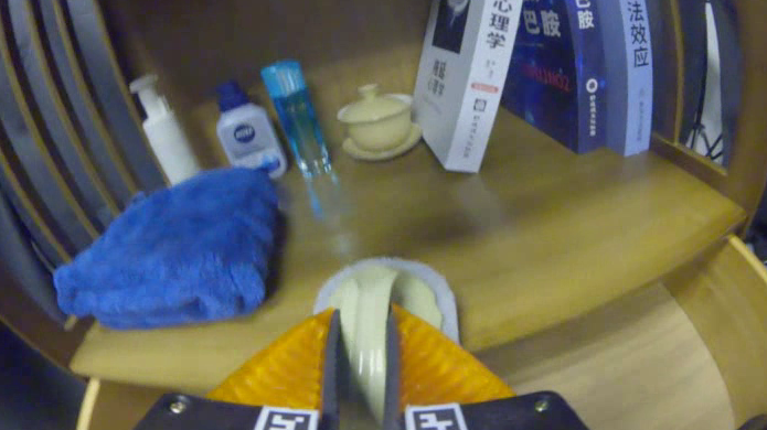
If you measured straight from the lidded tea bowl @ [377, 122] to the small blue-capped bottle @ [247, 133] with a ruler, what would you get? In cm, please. 14.3 centimeters.
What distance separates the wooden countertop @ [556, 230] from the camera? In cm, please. 22.3 centimeters.
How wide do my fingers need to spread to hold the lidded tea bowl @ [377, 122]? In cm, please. 7.3 centimeters.
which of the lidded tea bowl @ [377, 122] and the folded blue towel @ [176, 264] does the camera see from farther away The lidded tea bowl.
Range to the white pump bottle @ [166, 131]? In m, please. 0.361 meters.
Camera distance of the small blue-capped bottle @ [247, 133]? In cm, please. 37.5 centimeters.
